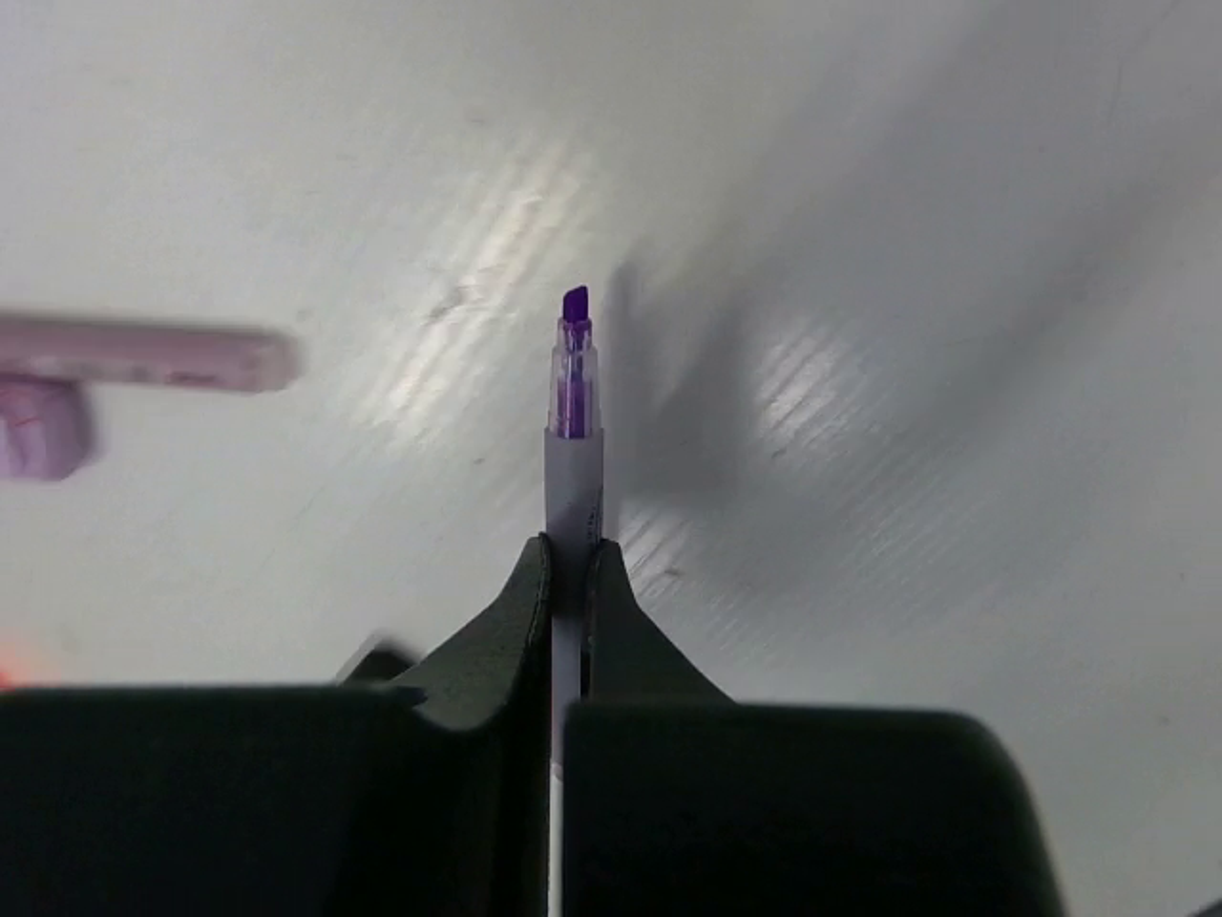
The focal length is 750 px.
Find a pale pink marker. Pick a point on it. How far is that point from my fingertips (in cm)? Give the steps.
Where the fingertips would meet: at (578, 552), depth ≈ 14.9 cm
Pale pink marker: at (44, 348), depth ≈ 16.4 cm
Ahead = object depth − fingertip depth = 16.4 − 14.9 = 1.5 cm
Right of the fingertips ≈ -11.9 cm
Down from the fingertips ≈ -4.3 cm
Distance = √(ahead² + right² + down²) = √(1.5² + (-11.9)² + (-4.3)²) = 12.7 cm
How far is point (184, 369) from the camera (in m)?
0.162
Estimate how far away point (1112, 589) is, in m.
0.159
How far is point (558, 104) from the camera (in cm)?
13.7
